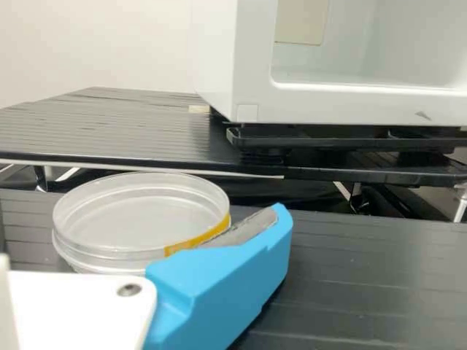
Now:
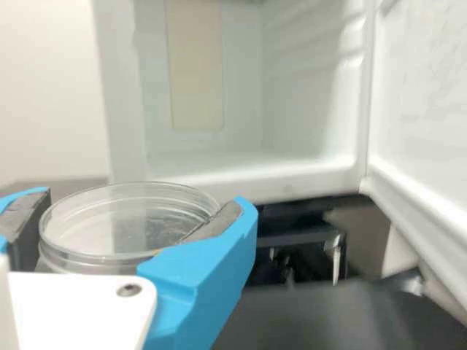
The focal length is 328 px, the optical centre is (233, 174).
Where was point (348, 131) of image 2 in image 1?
out of view
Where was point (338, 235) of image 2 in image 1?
out of view
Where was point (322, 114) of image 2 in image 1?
[465, 32]
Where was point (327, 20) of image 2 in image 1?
out of view
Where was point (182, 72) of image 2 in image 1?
out of view
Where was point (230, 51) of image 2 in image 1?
out of view
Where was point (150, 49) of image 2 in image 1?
out of view
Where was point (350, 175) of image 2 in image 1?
out of view
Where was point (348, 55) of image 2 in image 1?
out of view
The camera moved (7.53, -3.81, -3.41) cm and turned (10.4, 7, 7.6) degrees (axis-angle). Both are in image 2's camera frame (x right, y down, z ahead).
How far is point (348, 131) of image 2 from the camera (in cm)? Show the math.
Same point in image 1: out of view, so can't triangulate
Depth: about 43.4 cm
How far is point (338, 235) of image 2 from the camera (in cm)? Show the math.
Same point in image 1: out of view, so can't triangulate
Depth: about 37.8 cm
